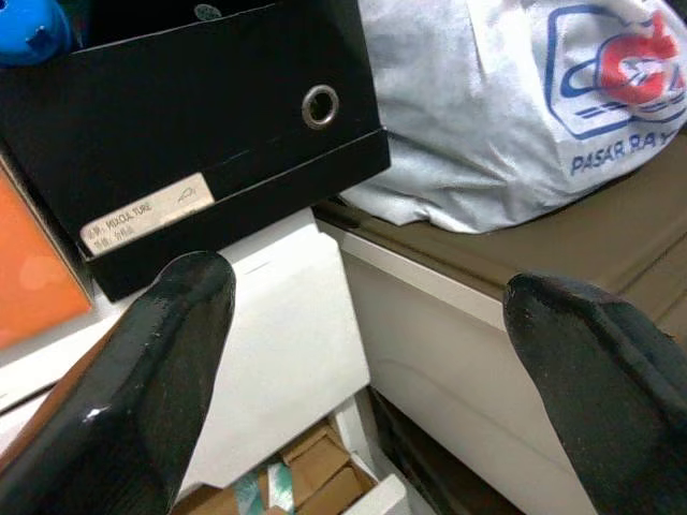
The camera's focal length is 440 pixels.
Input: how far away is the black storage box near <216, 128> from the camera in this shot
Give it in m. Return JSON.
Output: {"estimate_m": 0.245}
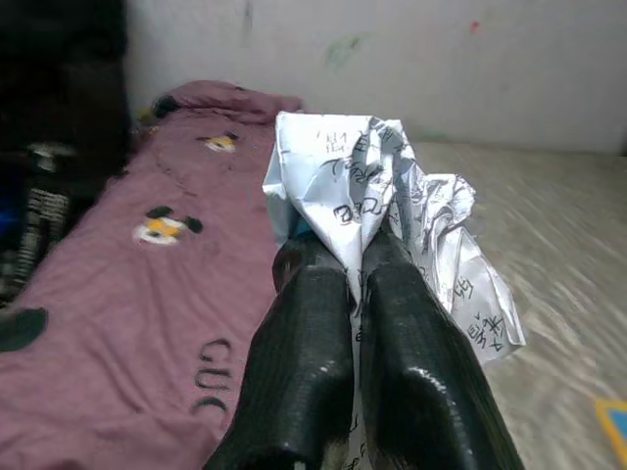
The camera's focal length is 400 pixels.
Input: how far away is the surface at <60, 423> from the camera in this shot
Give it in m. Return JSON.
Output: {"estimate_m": 0.405}
